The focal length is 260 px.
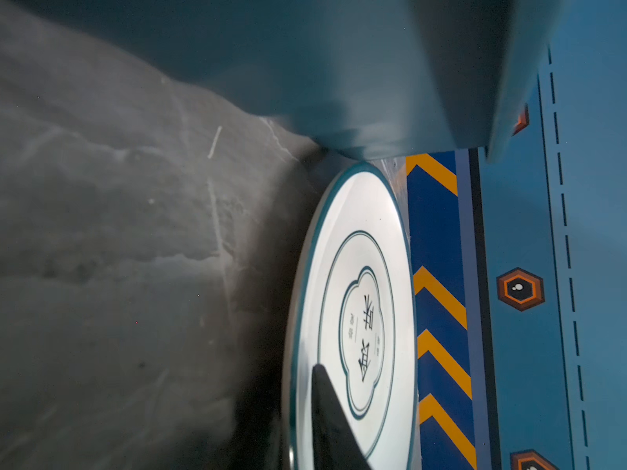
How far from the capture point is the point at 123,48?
0.057 metres

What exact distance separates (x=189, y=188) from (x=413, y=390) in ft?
0.731

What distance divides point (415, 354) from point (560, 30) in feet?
1.270

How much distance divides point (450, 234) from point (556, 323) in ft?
0.467

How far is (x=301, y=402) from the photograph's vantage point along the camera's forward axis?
0.078 m

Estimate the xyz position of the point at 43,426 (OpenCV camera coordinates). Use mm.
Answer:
(-48, 32, 44)

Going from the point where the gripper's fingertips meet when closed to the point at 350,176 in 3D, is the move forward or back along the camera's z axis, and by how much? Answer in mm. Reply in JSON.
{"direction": "forward", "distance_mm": 24}

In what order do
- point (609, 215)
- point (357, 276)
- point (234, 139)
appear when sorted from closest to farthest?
point (234, 139)
point (357, 276)
point (609, 215)

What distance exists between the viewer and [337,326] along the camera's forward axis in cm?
13.0

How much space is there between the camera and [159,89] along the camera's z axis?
0.064 metres

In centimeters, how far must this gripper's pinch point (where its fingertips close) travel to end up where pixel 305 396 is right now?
1.3

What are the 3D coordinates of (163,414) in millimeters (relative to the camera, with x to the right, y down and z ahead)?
(-37, 41, 62)

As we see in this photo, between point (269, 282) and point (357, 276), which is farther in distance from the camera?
point (357, 276)

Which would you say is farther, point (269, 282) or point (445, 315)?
point (445, 315)

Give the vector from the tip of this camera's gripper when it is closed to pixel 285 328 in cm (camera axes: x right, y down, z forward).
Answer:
(-0.5, -1.5, 1.0)

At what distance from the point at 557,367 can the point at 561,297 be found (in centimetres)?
7.4

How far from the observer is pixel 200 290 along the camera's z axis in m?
0.073

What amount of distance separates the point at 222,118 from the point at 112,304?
58 mm

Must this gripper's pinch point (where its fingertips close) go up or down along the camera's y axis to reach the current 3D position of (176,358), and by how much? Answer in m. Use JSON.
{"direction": "up", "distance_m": 0.020}

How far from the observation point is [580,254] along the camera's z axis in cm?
31.2

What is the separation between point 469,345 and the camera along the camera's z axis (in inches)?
14.16

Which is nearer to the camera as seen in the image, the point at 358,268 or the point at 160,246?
the point at 160,246

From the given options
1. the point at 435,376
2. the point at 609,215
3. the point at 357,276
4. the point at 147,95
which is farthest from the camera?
the point at 435,376

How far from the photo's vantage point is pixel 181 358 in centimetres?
6.7

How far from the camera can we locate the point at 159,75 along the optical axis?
0.211ft

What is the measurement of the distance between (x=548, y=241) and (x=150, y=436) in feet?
1.345

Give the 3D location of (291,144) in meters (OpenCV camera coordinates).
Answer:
(-0.010, -0.037, 0.115)
